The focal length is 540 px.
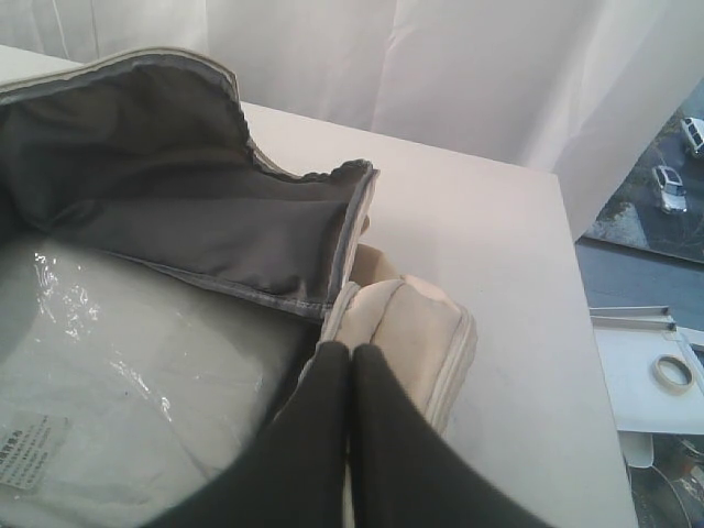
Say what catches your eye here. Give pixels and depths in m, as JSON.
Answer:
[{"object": "tape roll", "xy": [672, 372], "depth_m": 1.354}]

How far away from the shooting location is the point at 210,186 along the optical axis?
0.46 metres

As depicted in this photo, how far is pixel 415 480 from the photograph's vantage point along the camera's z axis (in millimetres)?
70

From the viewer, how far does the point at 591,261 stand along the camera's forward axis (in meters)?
1.67

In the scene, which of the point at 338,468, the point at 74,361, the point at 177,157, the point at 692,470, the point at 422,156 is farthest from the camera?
the point at 692,470

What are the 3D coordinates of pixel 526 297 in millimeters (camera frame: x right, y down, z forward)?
(191, 60, 591)

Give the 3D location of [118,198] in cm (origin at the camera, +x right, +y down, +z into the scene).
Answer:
(-17.7, -3.3, 41.7)

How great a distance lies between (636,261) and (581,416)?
1385 millimetres

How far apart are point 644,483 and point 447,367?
1.19 meters

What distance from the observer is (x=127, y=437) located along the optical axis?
34.4 centimetres

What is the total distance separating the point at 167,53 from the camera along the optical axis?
38.5 centimetres

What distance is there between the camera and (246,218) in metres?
0.41

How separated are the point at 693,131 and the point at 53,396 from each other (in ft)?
8.59

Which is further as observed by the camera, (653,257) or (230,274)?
(653,257)

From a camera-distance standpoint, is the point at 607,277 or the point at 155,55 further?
the point at 607,277

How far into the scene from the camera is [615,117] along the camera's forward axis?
76.0 centimetres

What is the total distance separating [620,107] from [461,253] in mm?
339

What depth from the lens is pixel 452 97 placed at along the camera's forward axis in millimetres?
779
